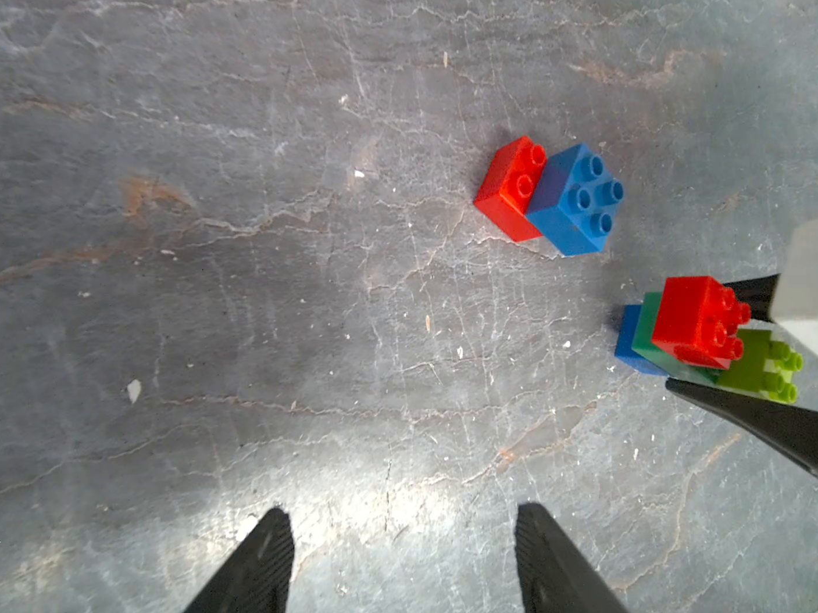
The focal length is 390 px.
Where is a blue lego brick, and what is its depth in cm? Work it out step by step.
Position in the image: (577, 197)
Edge pixels: (537, 184), (614, 216)
Span in pixels = sqrt((614 - 537)**2 + (216 - 184)**2) = 83 px
Real span ~ 3.5 cm
Distance from the camera = focal length * real span / span in pixels = 390 * 3.5 / 83 = 16.4 cm
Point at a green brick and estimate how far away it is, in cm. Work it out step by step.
Position in the image: (759, 374)
Edge pixels: (754, 395), (770, 332)
Span in pixels = sqrt((770 - 754)**2 + (395 - 332)**2) = 65 px
Real span ~ 2.9 cm
Distance from the camera = focal length * real span / span in pixels = 390 * 2.9 / 65 = 17.4 cm
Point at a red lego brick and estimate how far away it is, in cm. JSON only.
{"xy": [701, 314], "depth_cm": 17.1}
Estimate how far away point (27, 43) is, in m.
0.113
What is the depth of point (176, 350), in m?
0.130
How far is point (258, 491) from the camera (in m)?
0.141
